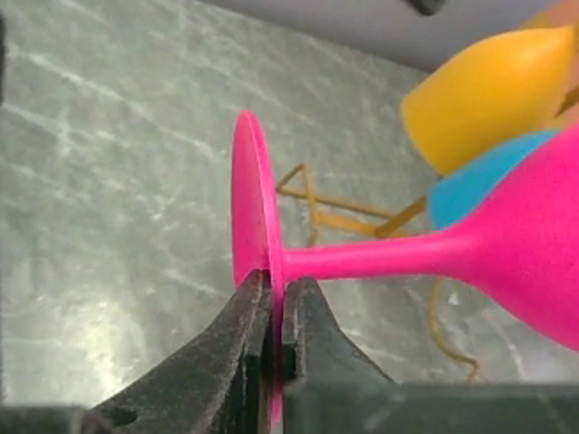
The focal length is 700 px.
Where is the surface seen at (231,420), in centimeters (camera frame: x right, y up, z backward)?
(-0.6, -2.2, -7.5)

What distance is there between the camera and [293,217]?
627mm

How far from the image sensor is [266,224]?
6.03 inches

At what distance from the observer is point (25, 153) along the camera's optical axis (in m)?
0.507

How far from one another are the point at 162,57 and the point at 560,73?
0.359 metres

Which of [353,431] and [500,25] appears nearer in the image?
[353,431]

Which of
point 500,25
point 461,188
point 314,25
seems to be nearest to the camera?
point 461,188

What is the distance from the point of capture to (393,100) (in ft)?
2.706

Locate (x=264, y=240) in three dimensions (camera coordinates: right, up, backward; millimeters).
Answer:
(-5, -5, -155)

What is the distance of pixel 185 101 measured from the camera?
0.624m

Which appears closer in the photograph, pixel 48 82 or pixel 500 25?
pixel 48 82

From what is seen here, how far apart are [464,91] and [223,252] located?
0.233 m

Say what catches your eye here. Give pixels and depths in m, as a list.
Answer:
- stem [386, 257]: 0.174 m

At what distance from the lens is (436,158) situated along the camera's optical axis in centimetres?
45.7

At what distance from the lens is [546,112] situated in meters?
0.435

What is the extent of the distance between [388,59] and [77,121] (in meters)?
0.498

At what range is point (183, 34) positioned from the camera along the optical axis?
66.9 cm
